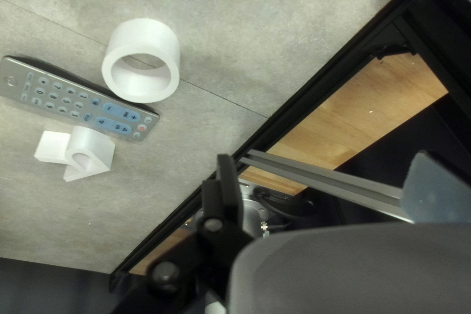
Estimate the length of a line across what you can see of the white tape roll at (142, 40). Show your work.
Physical size ~ 7.3 cm
Edge pixels: (138, 102), (143, 18)
Size in the image = sqrt((143 - 138)**2 + (102 - 18)**2) = 84 px
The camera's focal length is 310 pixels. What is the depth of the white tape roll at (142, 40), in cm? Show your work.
Depth = focal length * physical size / size in the image = 310 * 7.3 / 84 = 26.9 cm
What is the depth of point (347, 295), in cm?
6.9
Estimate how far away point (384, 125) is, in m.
0.387
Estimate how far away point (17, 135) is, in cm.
38.4
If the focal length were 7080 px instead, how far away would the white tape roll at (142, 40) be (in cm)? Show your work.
Depth = focal length * physical size / size in the image = 7080 * 7.3 / 84 = 615.3 cm
